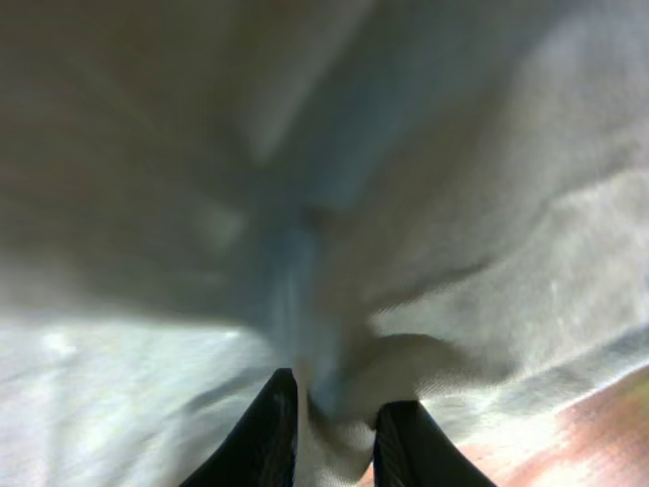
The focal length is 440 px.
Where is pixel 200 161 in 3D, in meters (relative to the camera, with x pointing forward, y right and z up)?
(0.093, -0.026, 0.017)

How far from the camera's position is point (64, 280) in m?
0.100

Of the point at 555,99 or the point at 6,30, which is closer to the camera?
the point at 6,30

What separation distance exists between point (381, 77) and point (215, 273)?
0.192ft

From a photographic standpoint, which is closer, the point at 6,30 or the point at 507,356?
the point at 6,30

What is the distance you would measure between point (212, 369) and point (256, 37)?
8.1 cm

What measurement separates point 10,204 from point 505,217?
113 mm

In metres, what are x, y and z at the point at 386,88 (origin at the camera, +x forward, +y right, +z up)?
(0.097, 0.014, 0.034)

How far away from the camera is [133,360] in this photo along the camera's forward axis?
11.1 cm

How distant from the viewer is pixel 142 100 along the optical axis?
8.6 cm

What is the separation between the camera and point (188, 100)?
0.287ft

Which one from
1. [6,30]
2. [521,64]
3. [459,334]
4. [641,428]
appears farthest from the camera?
[641,428]

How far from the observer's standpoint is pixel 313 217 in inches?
4.14

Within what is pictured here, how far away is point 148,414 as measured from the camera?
0.119 meters

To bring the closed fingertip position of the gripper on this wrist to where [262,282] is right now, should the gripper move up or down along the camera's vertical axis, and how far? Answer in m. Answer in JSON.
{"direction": "up", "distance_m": 0.025}

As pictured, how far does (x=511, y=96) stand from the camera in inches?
4.00

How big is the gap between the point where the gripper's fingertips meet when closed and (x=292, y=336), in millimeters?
25

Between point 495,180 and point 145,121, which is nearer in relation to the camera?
point 145,121

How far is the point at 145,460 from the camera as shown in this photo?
126 millimetres

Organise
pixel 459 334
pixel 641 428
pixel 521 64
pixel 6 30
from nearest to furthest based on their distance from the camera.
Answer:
pixel 6 30, pixel 521 64, pixel 459 334, pixel 641 428

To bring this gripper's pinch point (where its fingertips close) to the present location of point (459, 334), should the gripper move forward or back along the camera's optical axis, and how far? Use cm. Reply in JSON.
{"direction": "forward", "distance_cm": 2.5}

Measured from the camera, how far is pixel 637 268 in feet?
0.409

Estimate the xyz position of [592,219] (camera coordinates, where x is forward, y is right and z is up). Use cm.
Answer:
(11.6, 7.2, 0.6)

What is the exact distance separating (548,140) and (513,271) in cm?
3.5

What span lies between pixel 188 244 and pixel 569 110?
9.6cm

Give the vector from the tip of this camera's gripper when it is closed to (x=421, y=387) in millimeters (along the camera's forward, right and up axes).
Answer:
(18, 24, -3)

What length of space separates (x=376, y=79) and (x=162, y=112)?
0.149 ft
